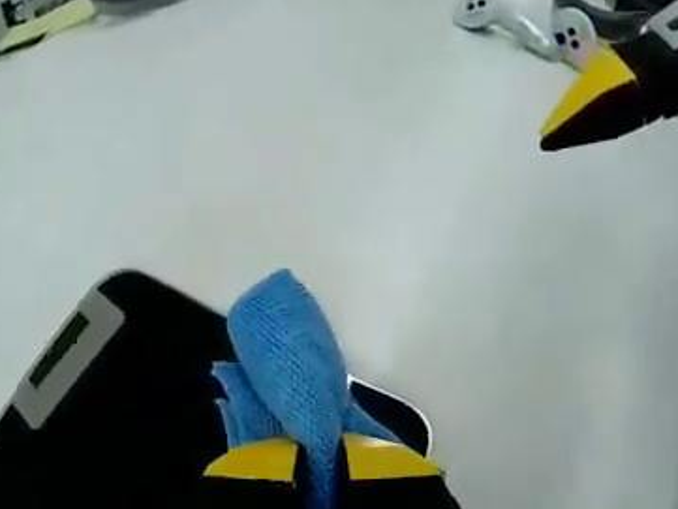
Input: So how far away from us is the spot at <399, 153> in this picture in millimetres? A rough figure will do. Leave out the unit.
Output: 229
Input: please estimate depth for the spot at <106, 323>
Use millimetres. A rough figure will do. Leave out the unit.
Output: 149
Input: Assess if the spot at <528, 438> is at a larger distance from the camera than the spot at <258, 457>.
Output: yes
Input: Is the spot at <547, 273> nearer to the camera than the spot at <588, 188>, or the other way round?
Output: spot at <547, 273>
Input: How far does the camera sit from the spot at <19, 218> in millimetres? A rough figure will do. Leave out the unit.
Output: 193
